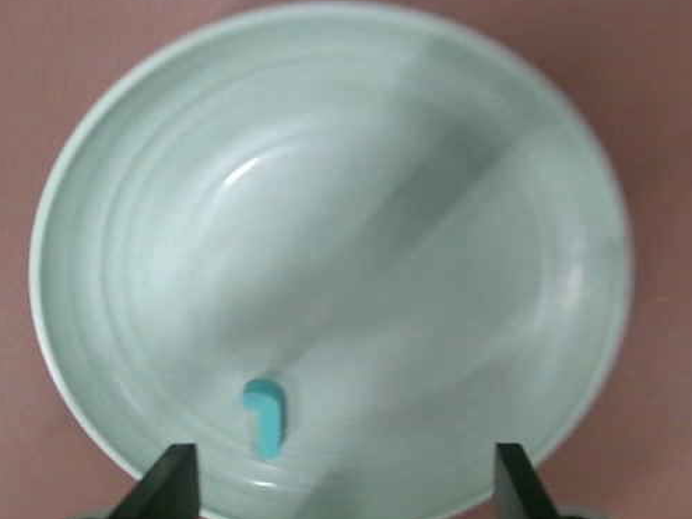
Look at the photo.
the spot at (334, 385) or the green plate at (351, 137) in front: The green plate at (351, 137)
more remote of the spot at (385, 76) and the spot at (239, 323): The spot at (239, 323)
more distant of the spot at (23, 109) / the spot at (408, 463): The spot at (408, 463)
